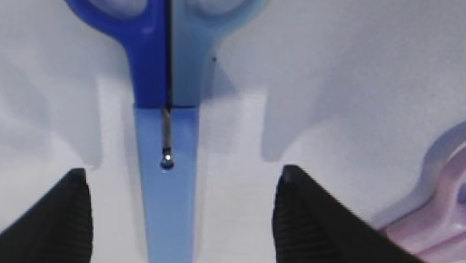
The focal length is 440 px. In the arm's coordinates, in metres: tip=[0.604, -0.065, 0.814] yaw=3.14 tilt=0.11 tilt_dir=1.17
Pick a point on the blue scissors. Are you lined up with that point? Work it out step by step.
Blue scissors: at (169, 112)
Spot straight below the gripper: (181, 157)
Gap right in the picture: about -0.003 m
Gap up in the picture: about 0.015 m
Picture right, in the arm's axes = (cos(yaw), sin(yaw)) = (cos(3.14), sin(3.14)) = (-1.000, 0.002)
Picture up, in the arm's axes = (-sin(yaw), cos(yaw)) = (-0.002, -1.000)
Move = gap right * picture right + gap up * picture up = -0.003 * (-1.000, 0.002) + 0.015 * (-0.002, -1.000) = (0.003, -0.015) m
Target = tip + move = (0.604, -0.065) + (0.003, -0.015) = (0.607, -0.080) m
Distance to move = sqrt(0.003^2 + (-0.015)^2) = 0.015 m
Lined up (within 0.02 m)? 0.015 < 0.02, so yes
